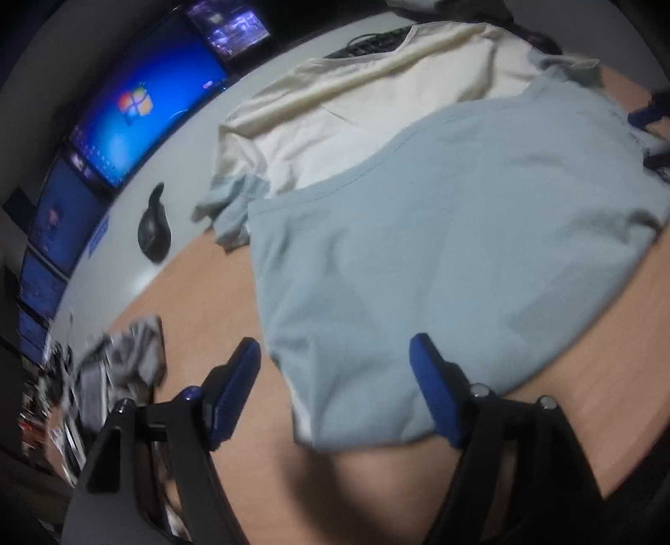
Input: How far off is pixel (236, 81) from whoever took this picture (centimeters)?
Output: 43.1 centimetres
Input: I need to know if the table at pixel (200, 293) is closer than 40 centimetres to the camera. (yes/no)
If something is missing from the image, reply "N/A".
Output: yes
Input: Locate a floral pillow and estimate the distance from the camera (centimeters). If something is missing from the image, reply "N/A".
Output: N/A
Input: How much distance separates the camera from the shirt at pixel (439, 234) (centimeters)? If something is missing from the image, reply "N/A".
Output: 13.3 centimetres
